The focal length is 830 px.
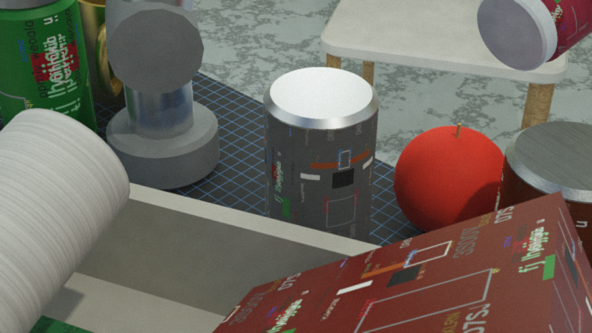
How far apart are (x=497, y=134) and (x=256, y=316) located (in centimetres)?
180.1

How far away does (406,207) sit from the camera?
0.54m

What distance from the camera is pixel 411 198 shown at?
52.7 centimetres

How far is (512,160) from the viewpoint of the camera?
0.44 metres

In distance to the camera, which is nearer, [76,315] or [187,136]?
[76,315]

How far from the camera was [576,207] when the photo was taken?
0.42m

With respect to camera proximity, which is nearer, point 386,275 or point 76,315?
point 386,275

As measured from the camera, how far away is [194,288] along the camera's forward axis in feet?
1.60

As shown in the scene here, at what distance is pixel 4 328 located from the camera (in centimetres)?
34.9

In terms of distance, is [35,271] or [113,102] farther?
[113,102]

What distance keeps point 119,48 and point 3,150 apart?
163mm

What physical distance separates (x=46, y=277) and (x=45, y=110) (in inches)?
3.32

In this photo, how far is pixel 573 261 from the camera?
330mm

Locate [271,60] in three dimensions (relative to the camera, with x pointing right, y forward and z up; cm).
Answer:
(-7.2, 240.9, 30.7)

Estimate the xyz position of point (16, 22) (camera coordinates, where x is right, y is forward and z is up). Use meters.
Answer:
(-0.186, 0.553, 0.096)

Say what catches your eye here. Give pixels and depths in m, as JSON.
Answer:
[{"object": "can", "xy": [320, 150], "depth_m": 0.455}]

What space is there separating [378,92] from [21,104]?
1.73 m

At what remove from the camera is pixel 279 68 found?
7.777 feet
